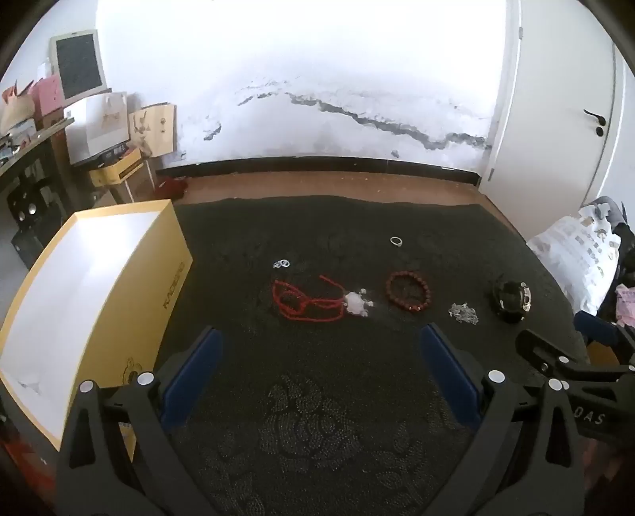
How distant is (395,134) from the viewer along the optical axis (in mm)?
1424

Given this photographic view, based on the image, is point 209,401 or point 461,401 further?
point 209,401

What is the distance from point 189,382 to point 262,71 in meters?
1.56

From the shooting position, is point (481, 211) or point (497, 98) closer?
point (481, 211)

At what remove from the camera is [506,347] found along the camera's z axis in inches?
9.43

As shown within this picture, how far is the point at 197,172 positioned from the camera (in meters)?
1.51

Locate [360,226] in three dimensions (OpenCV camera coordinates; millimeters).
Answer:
(71, -53, 411)

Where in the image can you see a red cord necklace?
(305, 304)

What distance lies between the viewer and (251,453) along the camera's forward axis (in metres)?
0.17

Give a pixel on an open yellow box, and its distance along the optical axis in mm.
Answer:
(119,278), 168 mm

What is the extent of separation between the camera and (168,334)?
9.70 inches

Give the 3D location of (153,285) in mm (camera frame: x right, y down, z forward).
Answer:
(-186, 32, 228)

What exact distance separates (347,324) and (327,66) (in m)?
1.46

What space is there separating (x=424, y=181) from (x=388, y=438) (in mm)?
1712

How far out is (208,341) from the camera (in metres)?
0.10

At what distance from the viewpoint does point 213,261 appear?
0.34 m

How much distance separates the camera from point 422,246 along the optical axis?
379 millimetres

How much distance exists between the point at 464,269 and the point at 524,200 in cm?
141.7

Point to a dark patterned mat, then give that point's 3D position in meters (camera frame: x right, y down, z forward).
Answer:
(317, 397), at (-0.001, 0.138, 0.212)

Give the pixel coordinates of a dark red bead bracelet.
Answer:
[408, 292]

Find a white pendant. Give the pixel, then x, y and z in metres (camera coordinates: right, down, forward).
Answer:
(357, 304), at (0.048, 0.058, 0.293)

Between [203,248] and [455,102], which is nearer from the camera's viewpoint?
[203,248]

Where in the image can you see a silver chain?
(463, 314)
